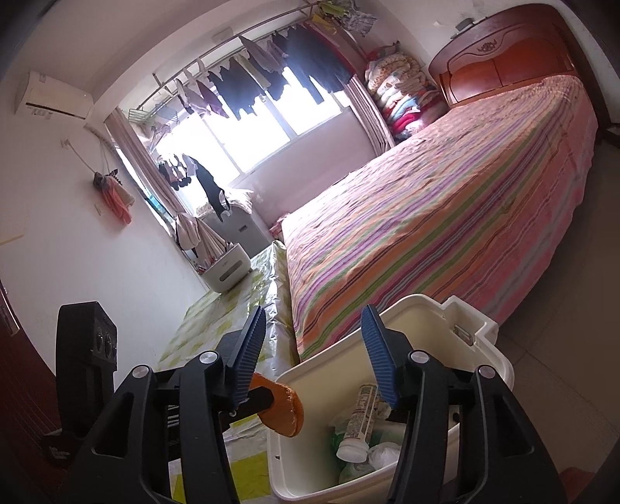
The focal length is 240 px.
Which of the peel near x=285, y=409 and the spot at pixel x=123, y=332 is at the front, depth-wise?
peel near x=285, y=409

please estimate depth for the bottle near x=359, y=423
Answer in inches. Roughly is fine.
8

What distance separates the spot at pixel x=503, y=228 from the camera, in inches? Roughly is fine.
15

